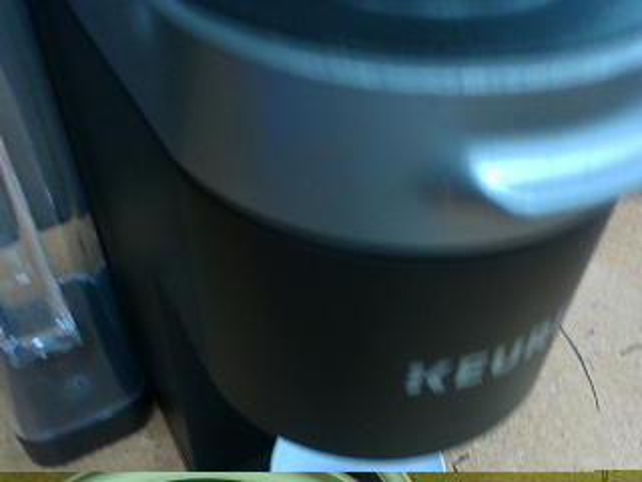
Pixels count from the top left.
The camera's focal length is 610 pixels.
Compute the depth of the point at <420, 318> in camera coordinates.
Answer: 12.8 cm
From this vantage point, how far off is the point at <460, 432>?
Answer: 16.3 cm
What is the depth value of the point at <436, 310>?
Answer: 12.6 cm
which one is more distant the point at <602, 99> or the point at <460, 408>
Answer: the point at <460, 408>
